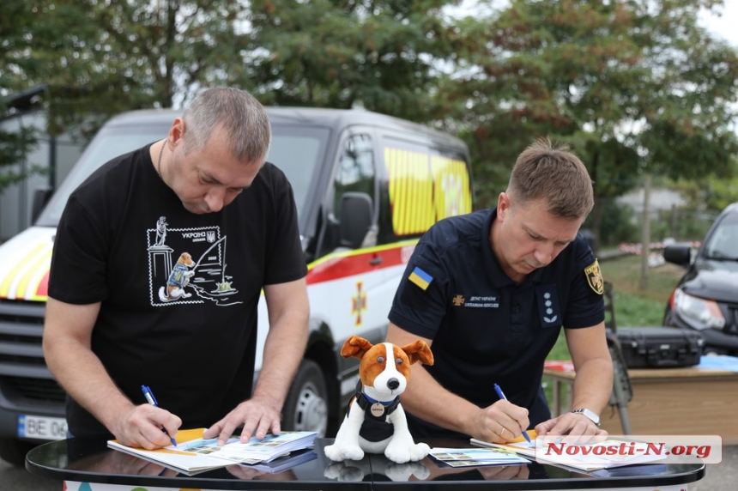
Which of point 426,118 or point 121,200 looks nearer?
point 121,200

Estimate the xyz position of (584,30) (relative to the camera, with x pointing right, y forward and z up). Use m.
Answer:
(3.61, 15.21, 3.60)

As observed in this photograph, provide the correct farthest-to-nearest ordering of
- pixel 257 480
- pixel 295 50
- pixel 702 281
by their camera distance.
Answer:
pixel 295 50
pixel 702 281
pixel 257 480

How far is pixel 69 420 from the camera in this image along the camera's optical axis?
292 cm

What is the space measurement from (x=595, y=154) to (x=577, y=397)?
48.6 ft

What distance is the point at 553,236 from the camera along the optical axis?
9.07 ft

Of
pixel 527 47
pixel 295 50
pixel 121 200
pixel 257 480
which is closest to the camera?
pixel 257 480

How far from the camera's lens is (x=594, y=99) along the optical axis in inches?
604

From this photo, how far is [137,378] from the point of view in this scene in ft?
9.34

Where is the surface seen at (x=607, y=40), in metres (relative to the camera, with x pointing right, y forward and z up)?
(3.95, 15.02, 3.38)

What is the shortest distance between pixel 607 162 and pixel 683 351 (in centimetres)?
1267

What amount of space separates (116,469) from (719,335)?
579 centimetres

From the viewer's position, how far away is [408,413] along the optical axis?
9.70 ft

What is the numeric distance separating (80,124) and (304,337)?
33.8ft

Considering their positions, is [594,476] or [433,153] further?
[433,153]

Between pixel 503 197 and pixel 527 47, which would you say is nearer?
pixel 503 197

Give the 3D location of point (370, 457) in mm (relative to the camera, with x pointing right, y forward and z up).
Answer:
(3, 2391, -557)

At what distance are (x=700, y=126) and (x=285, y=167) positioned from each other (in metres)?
12.0

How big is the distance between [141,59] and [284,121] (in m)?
6.97

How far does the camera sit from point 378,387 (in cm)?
221

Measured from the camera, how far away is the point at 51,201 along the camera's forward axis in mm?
5770

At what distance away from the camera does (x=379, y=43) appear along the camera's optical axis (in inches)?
454

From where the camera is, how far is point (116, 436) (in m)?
2.50
